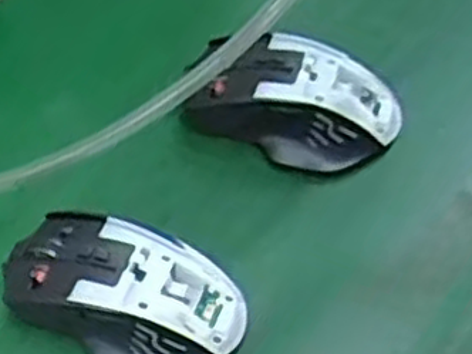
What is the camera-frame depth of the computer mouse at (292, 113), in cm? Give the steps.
Edge pixels: (221, 73), (390, 147)
Actual size parallel to the image plane ≈ 10.1 cm
Apparent size = √((390 − 221)² + (147 − 73)²) = 184 px
Focal length ≈ 910 px
Depth = focal length × actual size / apparent size = 910 × 10.1 / 184 = 50.0 cm
